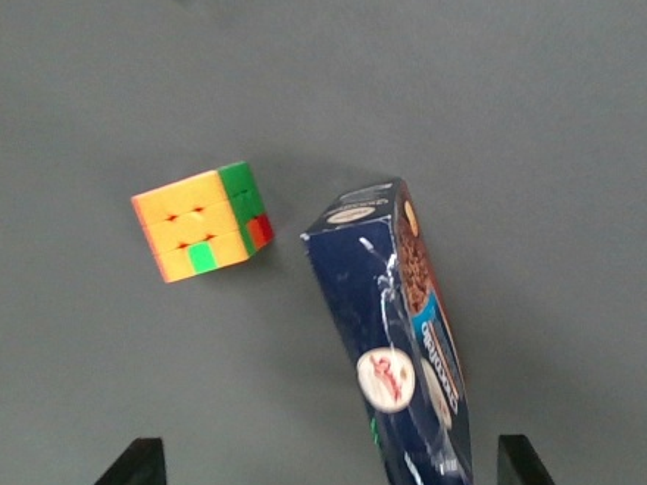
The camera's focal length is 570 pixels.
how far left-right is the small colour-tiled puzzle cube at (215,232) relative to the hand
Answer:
left by 2.0 inches
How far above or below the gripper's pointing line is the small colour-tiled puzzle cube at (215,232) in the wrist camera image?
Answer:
up by 1.9 inches
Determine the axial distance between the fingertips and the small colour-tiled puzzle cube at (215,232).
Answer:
3.4 inches
